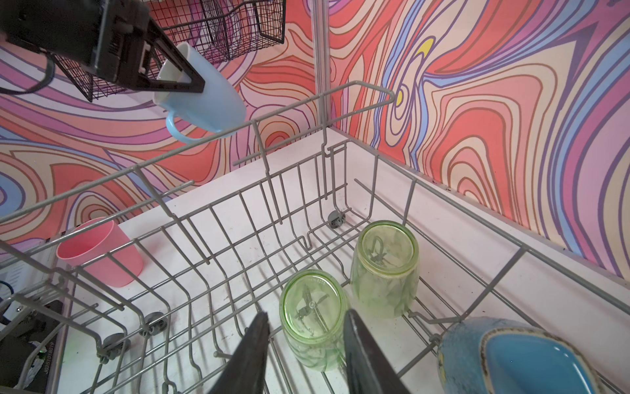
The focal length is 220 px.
Pointing the TCP at the blue flowered mug seen at <511, 358> means moving it in the image down.
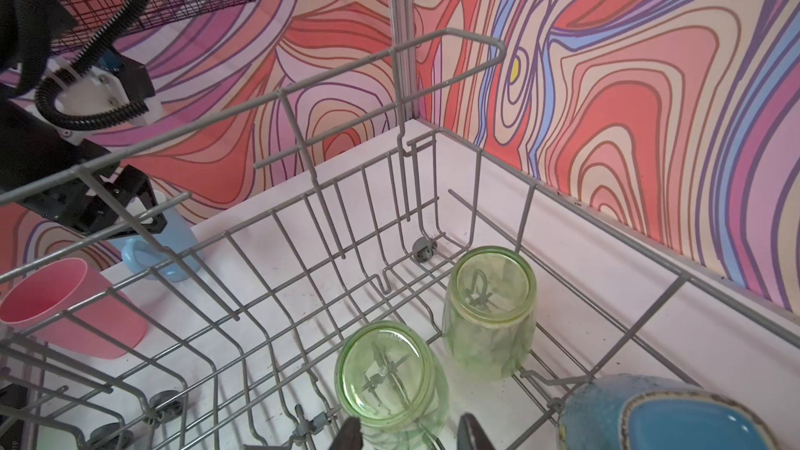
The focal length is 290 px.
Pointing the TCP at the blue mug seen at <675, 449> means moving it in the image down.
